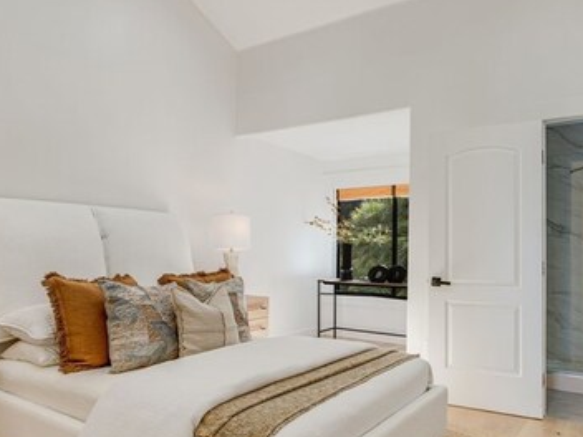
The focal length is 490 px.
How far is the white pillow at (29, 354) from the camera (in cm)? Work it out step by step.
Edge pixels: (0, 353), (58, 362)
Real size ≈ 30.7 cm
Size in the image = √((58 − 0)² + (362 − 353)²) = 59 px
Depth = focal length × real size / size in the image = 490 × 30.7 / 59 = 255.0 cm
